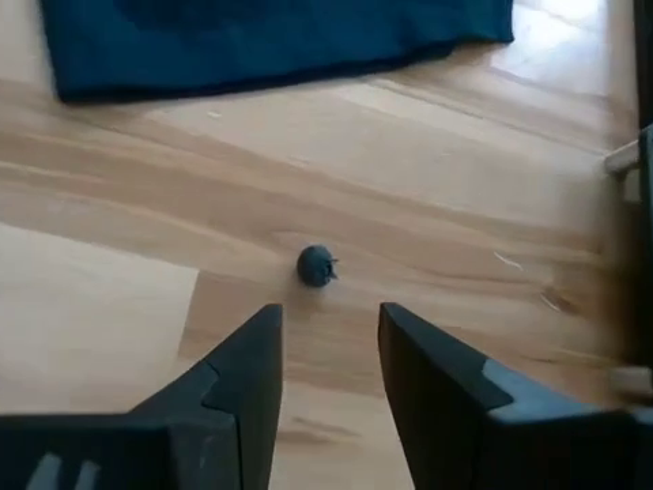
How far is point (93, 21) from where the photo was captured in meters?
0.166

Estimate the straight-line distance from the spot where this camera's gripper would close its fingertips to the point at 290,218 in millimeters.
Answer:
74

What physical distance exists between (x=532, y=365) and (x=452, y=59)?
5.76 inches

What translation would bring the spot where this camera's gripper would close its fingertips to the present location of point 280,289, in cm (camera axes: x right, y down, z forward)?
(-2.0, -0.2, 5.8)

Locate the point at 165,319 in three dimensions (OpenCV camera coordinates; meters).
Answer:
(-0.057, 0.026, 0.152)

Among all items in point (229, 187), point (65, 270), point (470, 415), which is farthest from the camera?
point (229, 187)

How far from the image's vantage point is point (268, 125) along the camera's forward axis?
0.183 metres

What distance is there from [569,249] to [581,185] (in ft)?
0.116

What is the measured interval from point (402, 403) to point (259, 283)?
0.087 meters

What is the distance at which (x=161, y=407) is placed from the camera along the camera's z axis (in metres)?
0.057

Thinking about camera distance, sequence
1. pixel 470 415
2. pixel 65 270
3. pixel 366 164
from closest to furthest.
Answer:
pixel 470 415, pixel 65 270, pixel 366 164

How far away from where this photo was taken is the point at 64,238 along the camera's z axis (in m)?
0.149

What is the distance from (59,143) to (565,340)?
0.725 ft

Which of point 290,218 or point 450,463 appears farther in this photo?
point 290,218

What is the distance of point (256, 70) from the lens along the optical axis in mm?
184

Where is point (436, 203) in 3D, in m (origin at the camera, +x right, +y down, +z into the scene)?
(0.047, -0.018, 0.196)

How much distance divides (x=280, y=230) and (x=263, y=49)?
80 millimetres

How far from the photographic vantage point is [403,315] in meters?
0.098

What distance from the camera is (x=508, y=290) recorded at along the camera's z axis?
0.643 ft

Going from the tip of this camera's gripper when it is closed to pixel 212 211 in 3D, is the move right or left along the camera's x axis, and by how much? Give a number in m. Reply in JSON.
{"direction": "left", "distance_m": 0.047}

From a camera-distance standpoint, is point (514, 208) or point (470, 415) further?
point (514, 208)

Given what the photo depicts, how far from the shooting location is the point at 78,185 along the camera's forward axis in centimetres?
15.5

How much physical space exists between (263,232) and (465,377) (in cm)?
11.5

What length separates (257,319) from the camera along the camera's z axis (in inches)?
3.70

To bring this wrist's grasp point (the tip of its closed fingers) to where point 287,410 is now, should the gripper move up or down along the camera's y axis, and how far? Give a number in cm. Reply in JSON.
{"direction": "down", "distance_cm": 4.0}

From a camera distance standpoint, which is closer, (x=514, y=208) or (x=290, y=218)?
(x=290, y=218)

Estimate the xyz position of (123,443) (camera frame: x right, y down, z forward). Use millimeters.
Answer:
(-16, 16, 34)
